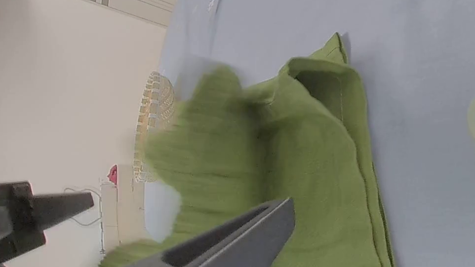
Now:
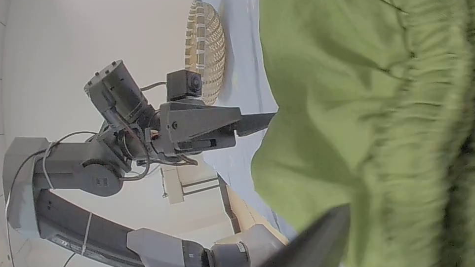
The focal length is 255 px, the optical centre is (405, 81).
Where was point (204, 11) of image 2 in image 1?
[160, 86]
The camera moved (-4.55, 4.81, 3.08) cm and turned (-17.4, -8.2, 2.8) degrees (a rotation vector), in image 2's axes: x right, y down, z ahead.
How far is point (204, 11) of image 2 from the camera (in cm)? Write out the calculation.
Match in image 1: (160, 86)
Lens distortion: too large to triangulate
Depth by eye ~ 45.6 cm
